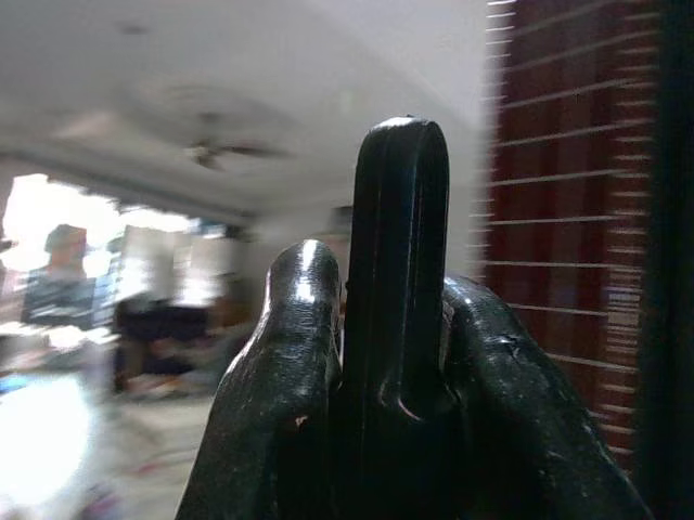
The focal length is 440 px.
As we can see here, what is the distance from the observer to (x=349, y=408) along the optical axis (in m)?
0.069

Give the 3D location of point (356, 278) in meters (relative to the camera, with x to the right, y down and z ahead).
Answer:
(0.001, 0.003, 0.073)

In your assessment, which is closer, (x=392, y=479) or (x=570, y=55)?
(x=392, y=479)

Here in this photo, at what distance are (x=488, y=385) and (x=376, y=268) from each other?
24 mm

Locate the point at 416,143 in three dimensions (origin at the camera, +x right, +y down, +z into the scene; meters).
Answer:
(0.011, -0.020, 0.077)

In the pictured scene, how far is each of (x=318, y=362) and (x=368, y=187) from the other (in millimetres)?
33

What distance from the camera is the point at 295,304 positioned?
0.073 meters

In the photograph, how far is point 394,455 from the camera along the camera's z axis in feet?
0.221

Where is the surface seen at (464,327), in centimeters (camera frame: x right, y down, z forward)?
(1.9, 1.2, 7.6)

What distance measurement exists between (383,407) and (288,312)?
0.068 feet

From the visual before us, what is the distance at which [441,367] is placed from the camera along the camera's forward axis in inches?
2.93

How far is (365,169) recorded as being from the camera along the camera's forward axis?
0.267ft

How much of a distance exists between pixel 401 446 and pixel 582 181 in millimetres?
522

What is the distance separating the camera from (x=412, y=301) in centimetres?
7.0

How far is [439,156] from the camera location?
0.264 ft

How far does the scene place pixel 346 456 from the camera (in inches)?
2.69

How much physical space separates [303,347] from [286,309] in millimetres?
11

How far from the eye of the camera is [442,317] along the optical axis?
0.254 ft

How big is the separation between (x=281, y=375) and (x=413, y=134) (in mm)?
47

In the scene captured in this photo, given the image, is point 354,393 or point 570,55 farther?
point 570,55
